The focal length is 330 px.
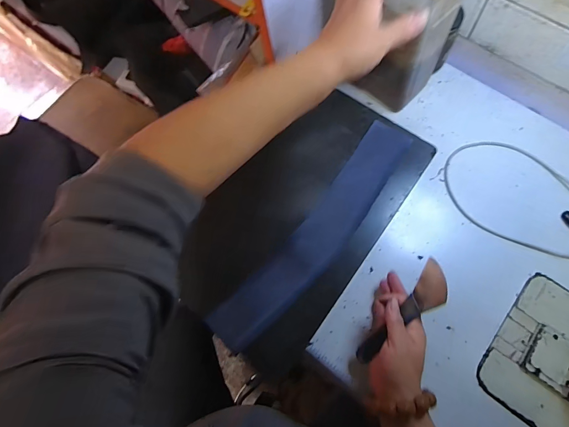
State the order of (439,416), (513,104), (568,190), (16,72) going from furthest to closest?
(16,72) → (513,104) → (568,190) → (439,416)

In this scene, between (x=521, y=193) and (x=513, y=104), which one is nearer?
(x=521, y=193)

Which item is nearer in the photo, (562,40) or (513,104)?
(562,40)

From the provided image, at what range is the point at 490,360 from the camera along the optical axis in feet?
1.338

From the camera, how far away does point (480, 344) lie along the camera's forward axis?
417 mm

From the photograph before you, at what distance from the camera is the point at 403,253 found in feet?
1.530

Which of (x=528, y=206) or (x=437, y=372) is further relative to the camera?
(x=528, y=206)

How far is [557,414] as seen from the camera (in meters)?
0.377

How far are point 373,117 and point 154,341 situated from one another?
0.426m

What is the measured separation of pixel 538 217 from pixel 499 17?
30.3 cm

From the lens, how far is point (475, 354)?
1.359ft

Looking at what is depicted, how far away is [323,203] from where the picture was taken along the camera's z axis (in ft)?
1.543

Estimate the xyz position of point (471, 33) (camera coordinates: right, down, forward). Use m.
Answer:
(0.304, -0.291, 0.509)

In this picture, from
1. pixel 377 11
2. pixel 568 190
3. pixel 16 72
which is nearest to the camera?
pixel 377 11

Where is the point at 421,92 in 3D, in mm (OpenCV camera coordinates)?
(233, -205, 543)

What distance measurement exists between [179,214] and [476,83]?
542 mm

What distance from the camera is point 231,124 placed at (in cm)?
27.7

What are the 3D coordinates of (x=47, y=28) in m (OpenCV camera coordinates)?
(-0.636, -0.501, 0.965)

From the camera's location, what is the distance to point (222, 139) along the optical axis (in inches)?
11.02

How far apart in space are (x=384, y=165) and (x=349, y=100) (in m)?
0.127

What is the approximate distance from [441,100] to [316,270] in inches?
14.17

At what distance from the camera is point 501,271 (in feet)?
1.461

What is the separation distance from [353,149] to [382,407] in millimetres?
339
